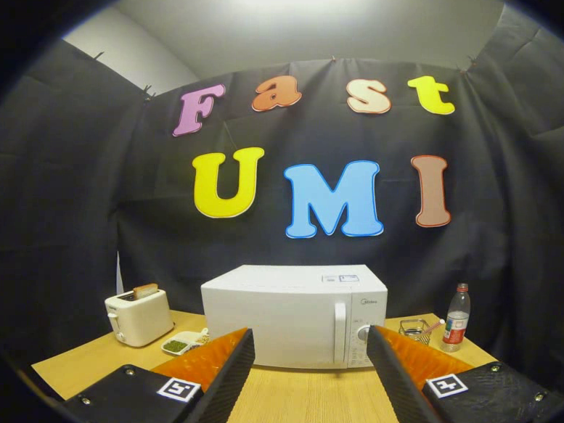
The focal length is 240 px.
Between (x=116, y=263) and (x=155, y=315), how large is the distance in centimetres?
50.8

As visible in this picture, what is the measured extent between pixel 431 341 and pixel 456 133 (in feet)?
2.866

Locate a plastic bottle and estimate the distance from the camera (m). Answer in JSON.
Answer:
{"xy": [456, 318], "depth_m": 0.397}

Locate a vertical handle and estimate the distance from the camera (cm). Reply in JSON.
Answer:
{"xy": [340, 333], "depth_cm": 40.6}

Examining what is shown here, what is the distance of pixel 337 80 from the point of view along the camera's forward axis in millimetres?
879

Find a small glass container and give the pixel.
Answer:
[414, 328]

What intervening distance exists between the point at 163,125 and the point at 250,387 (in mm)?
1278

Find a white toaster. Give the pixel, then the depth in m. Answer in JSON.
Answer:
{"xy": [138, 316], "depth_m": 0.528}

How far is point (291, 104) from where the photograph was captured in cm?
91.9

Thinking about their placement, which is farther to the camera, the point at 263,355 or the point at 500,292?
the point at 500,292

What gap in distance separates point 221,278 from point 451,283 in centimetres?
77.0

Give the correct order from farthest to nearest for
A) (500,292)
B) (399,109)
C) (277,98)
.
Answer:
(277,98), (399,109), (500,292)

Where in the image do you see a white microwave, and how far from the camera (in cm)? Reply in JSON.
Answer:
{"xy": [295, 316], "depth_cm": 43.5}

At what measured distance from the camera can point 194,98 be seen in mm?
1045

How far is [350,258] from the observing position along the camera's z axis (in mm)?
782

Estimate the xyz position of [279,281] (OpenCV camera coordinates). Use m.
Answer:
(-0.008, 0.183, 0.520)

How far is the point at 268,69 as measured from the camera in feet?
3.254

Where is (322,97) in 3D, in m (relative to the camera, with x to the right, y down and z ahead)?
(0.151, -0.555, 0.883)

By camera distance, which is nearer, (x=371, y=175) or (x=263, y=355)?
(x=263, y=355)

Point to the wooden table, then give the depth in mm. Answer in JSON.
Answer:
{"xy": [313, 405], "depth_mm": 292}

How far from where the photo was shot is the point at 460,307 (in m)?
0.401

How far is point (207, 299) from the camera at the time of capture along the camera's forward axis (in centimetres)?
47.6

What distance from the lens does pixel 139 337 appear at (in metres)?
0.509
